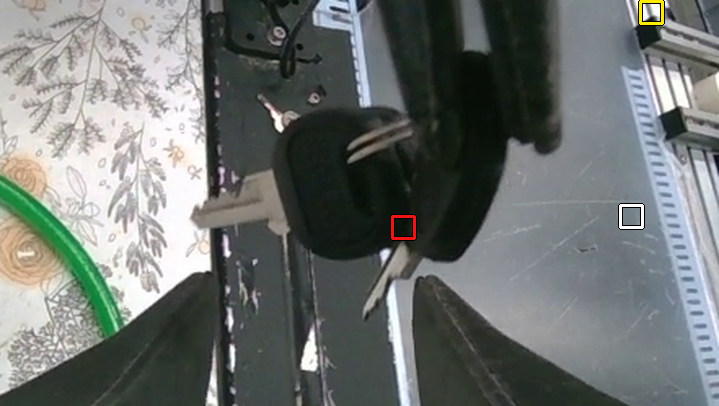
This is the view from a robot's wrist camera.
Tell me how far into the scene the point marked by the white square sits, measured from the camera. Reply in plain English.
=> The camera depth at the point marked by the white square is 0.685 m.
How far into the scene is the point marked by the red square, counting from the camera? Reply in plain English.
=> The point marked by the red square appears at a camera distance of 0.096 m.
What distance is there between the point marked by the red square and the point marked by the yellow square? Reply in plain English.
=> Taking depth into account, the point marked by the red square and the point marked by the yellow square are 0.846 m apart.
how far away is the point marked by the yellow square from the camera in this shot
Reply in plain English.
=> From where the picture was taken, the point marked by the yellow square is about 0.838 m away.
